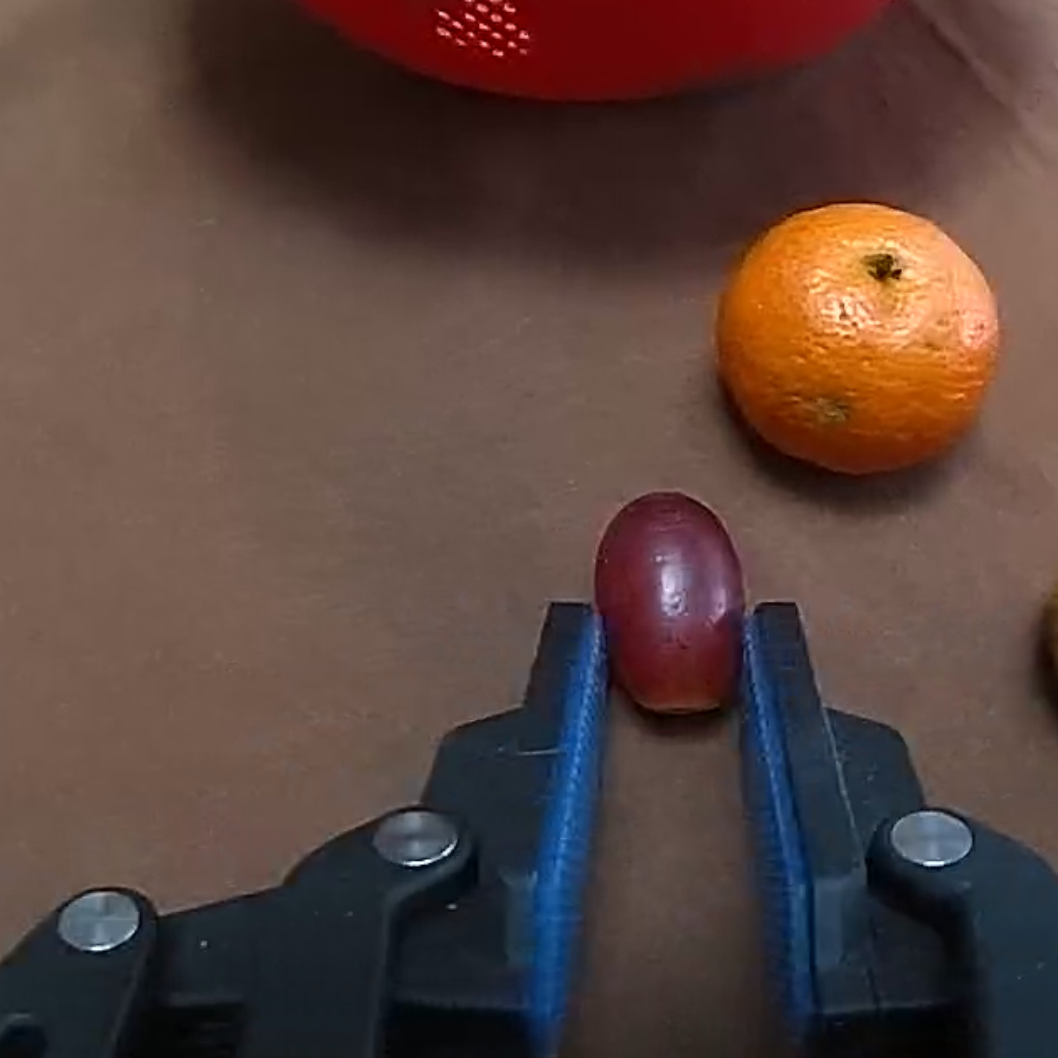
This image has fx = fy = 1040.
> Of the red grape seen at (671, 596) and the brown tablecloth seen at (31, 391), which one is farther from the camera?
the brown tablecloth
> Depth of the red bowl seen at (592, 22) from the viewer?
0.153 m
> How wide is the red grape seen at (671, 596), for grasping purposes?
0.018 m
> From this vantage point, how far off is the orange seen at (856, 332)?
0.131 m
